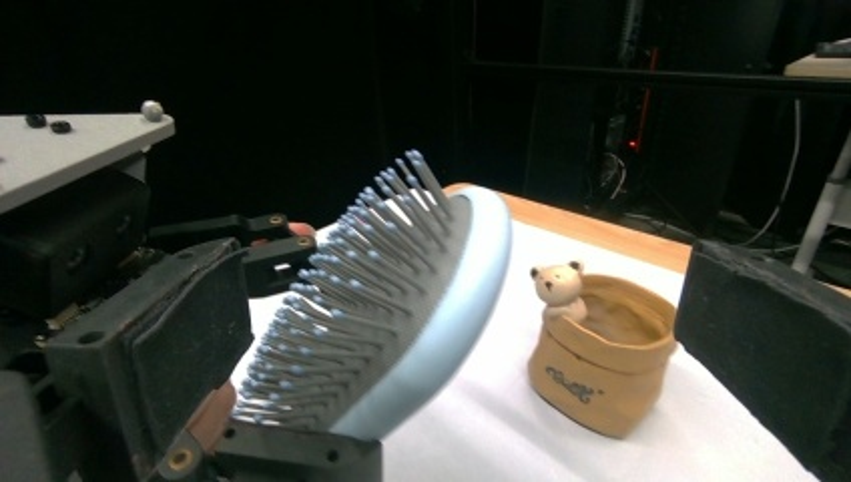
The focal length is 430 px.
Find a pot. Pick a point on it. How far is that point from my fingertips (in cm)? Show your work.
Where the fingertips would meet: pixel (455, 255), depth ≈ 11.0 cm
Pot: pixel (603, 356), depth ≈ 24.4 cm
Forward = object depth − fingertip depth = 24.4 − 11.0 = 13.4 cm
Right of the fingertips ≈ 9.4 cm
Down from the fingertips ≈ 6.1 cm
Straight-line distance = √(forward² + right² + down²) = √(13.4² + 9.4² + 6.1²) = 17.5 cm
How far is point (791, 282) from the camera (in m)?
0.071
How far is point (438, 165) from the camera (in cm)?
156.1
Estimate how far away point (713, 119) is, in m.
1.441
